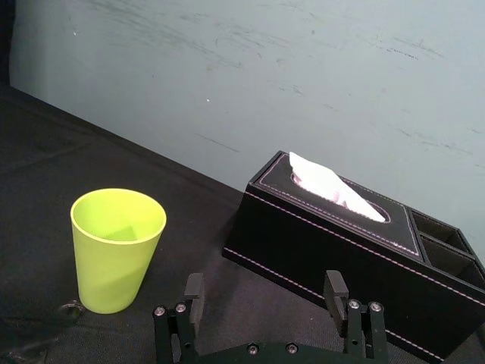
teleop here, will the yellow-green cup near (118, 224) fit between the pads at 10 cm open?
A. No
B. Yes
B
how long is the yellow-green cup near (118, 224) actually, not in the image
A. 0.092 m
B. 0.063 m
A
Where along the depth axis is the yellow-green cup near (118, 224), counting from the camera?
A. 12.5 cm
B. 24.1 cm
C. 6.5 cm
B
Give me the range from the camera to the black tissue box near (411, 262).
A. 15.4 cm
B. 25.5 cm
B
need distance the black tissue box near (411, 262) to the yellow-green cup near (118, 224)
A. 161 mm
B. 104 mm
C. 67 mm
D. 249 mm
D
